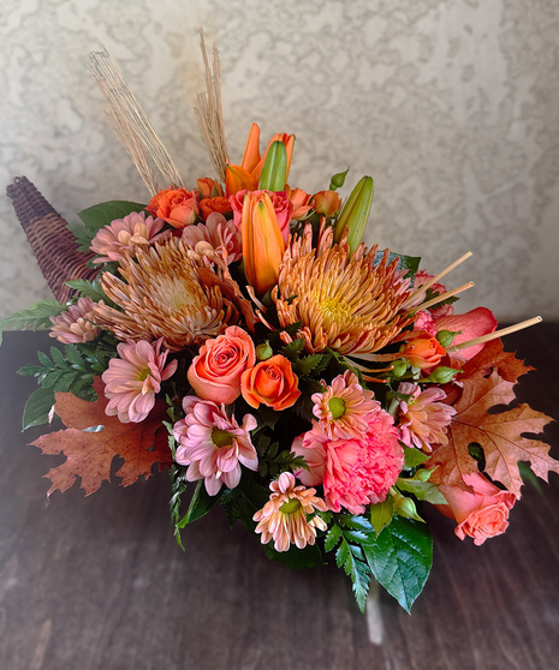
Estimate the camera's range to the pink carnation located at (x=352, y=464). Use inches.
20.1 inches
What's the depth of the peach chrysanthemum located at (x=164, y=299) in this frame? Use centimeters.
54.7 centimeters
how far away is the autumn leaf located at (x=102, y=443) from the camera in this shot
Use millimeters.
552 millimeters
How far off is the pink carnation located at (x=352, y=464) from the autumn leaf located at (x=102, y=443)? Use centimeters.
17.8 centimeters
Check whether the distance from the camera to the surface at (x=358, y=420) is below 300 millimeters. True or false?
false
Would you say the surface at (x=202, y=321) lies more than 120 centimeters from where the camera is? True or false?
false
